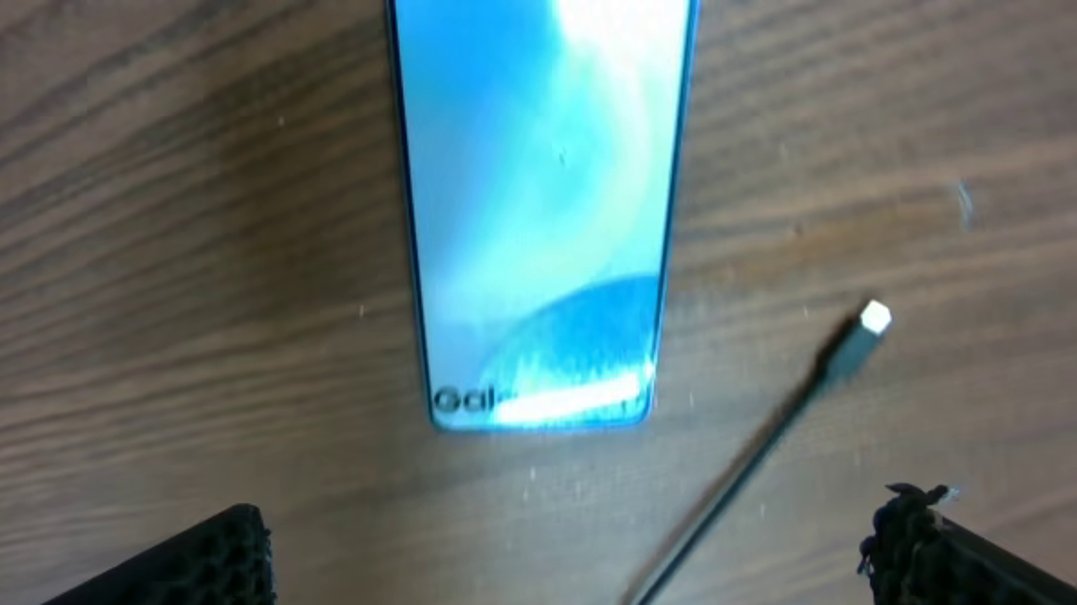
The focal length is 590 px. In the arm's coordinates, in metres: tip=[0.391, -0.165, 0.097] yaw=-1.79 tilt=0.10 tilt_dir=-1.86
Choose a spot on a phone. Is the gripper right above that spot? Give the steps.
Phone: at (542, 82)
Where the gripper would land: (521, 301)
Gap right in the picture: about 0.006 m
Gap up in the picture: about 0.062 m
Picture right, in the arm's axes = (cos(yaw), sin(yaw)) = (cos(-1.79), sin(-1.79)) = (-0.217, -0.976)
Picture up, in the arm's axes = (-sin(yaw), cos(yaw)) = (0.976, -0.217)
Move = gap right * picture right + gap up * picture up = 0.006 * (-0.217, -0.976) + 0.062 * (0.976, -0.217) = (0.059, -0.019) m
Goal = tip + move = (0.391, -0.165) + (0.059, -0.019) = (0.450, -0.184) m
Length of the move = sqrt(0.059^2 + (-0.019)^2) = 0.062 m
Lined up (within 0.02 m)? 0.062 >= 0.02, so no
